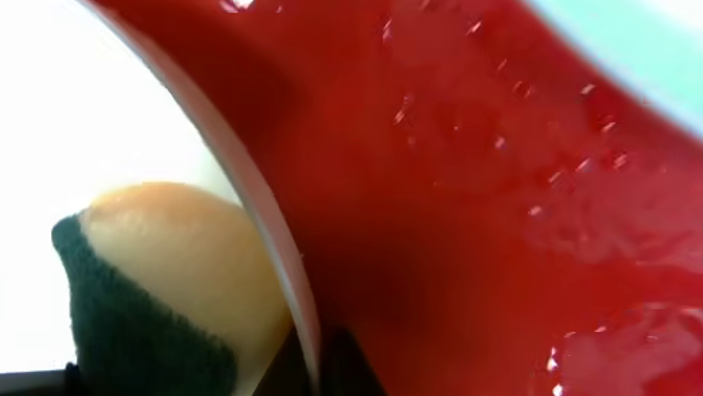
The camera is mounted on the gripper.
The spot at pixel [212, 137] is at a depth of 3.5 inches.
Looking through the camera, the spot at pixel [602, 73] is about 2.7 inches away.
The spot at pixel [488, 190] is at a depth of 3.1 inches.
